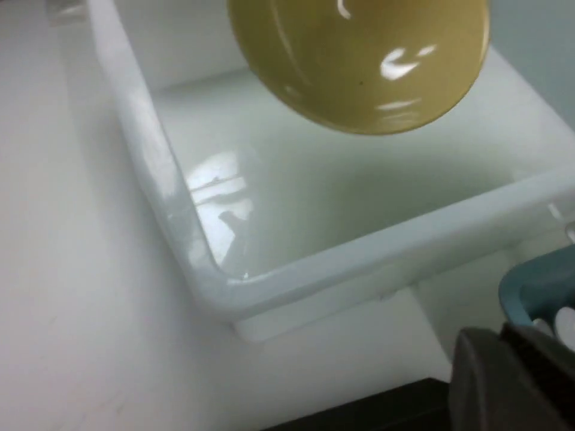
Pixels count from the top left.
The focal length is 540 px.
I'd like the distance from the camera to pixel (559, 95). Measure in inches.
Maybe 21.3 in.

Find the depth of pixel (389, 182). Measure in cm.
I'd estimate 51.7 cm.

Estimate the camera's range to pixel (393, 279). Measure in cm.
The camera is 43.0 cm from pixel (393, 279).

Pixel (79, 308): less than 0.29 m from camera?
no

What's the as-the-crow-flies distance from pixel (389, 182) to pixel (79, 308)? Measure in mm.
Around 301 mm, point to point.

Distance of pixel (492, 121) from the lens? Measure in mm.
556 mm from the camera.

